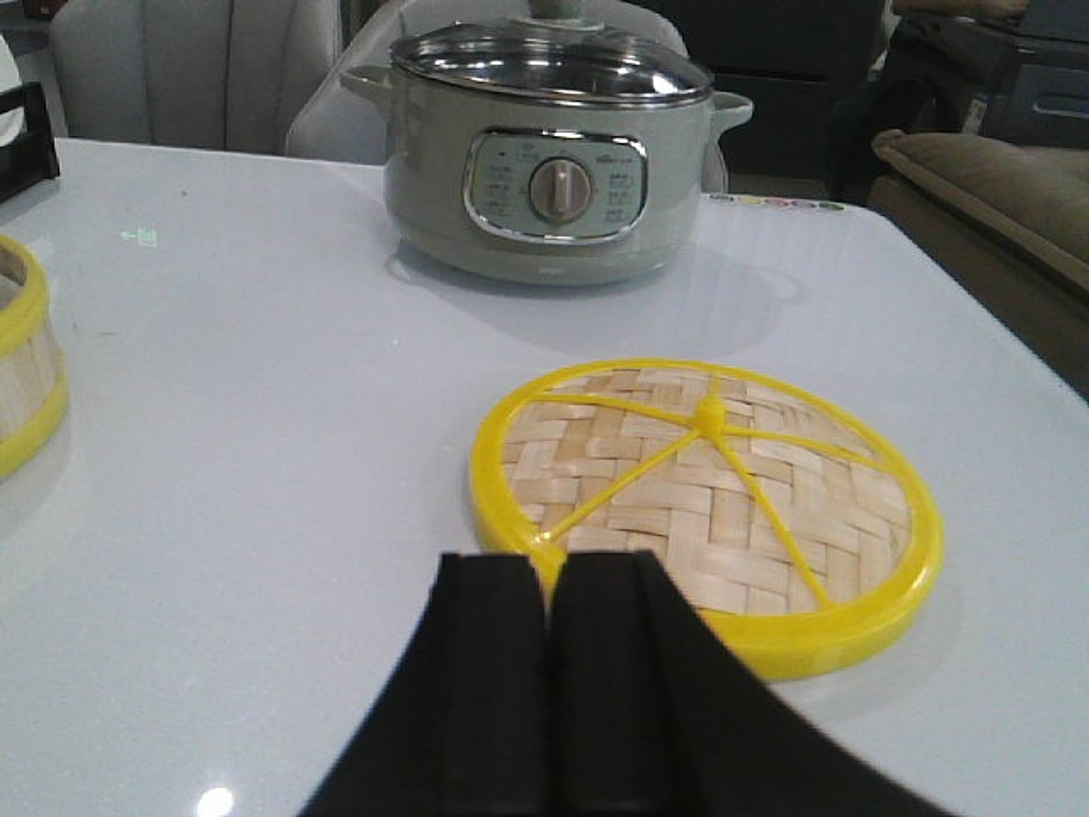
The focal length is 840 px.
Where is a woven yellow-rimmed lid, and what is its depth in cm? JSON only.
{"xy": [795, 528], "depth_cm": 35.4}
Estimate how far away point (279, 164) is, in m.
0.829
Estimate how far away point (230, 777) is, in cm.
26.8
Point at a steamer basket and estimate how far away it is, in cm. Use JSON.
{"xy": [31, 365], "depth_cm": 39.4}
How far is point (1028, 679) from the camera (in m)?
0.333
